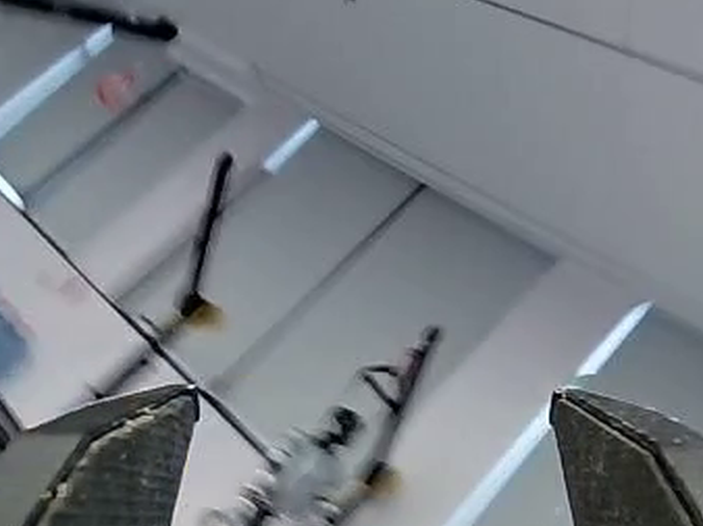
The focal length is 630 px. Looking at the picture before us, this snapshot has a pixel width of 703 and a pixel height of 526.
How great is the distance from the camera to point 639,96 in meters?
2.137

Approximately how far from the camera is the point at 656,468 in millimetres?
67

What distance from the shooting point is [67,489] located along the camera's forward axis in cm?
6.3

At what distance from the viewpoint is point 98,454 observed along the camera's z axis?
2.77 inches

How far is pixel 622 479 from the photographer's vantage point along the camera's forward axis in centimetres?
7.2

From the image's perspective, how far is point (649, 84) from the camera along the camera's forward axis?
2076mm

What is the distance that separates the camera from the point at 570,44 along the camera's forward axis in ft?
7.308
